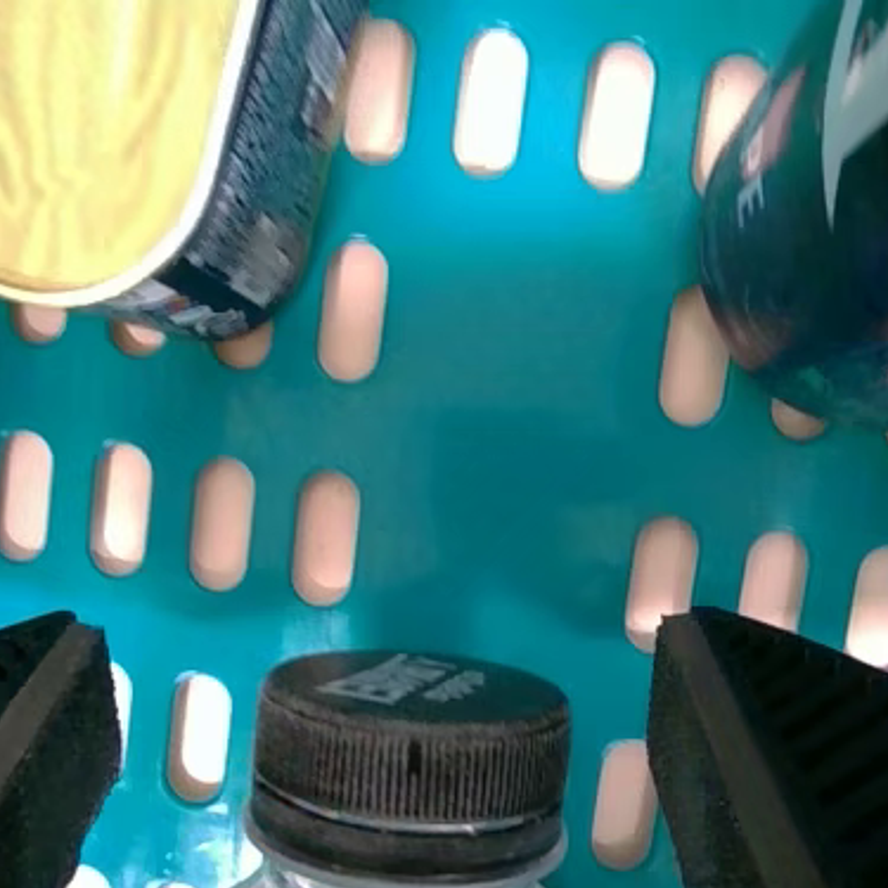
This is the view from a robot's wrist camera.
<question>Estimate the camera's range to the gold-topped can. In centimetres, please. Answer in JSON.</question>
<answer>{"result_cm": 10.3}</answer>
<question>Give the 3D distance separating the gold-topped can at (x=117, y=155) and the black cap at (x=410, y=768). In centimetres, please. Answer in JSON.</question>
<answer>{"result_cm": 7.5}</answer>
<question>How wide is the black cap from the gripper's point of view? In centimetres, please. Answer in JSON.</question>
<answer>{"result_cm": 3.7}</answer>
